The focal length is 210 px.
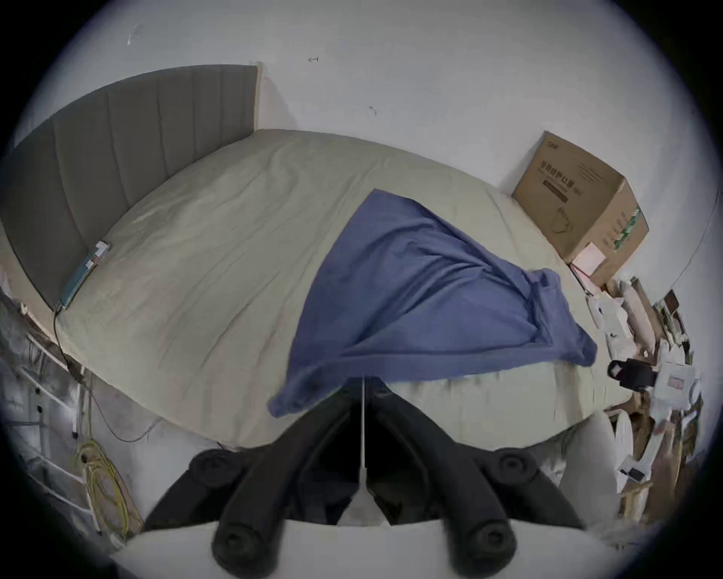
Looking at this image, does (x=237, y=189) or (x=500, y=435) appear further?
(x=237, y=189)

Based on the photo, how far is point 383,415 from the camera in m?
0.074

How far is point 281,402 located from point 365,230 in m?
0.295

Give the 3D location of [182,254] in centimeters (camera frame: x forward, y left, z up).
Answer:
(25.8, 28.2, 5.6)

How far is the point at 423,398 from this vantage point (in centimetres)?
21.4

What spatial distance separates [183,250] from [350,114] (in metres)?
0.977

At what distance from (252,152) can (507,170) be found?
49.85 inches

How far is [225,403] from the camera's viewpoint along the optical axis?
165mm

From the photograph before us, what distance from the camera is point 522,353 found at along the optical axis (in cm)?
27.1

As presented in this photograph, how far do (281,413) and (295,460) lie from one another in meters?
0.153

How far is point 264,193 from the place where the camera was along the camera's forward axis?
0.397 m

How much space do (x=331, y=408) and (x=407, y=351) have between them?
0.570 feet

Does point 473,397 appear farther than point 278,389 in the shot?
Yes

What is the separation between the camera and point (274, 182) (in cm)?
43.4

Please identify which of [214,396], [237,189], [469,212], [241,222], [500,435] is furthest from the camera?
[469,212]

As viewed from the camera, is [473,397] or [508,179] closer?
[473,397]

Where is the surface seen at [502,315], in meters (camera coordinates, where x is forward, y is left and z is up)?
(0.308, -0.236, -0.042)

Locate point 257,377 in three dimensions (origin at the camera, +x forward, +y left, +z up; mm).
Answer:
(190, 107, -88)

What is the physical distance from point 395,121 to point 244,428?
1.185m

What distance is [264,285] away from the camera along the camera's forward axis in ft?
0.850

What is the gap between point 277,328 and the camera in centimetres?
22.7

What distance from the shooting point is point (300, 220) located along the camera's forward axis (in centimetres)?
35.7

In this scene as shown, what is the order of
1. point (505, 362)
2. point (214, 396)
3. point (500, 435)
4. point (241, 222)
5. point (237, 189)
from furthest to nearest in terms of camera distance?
point (237, 189), point (241, 222), point (505, 362), point (500, 435), point (214, 396)
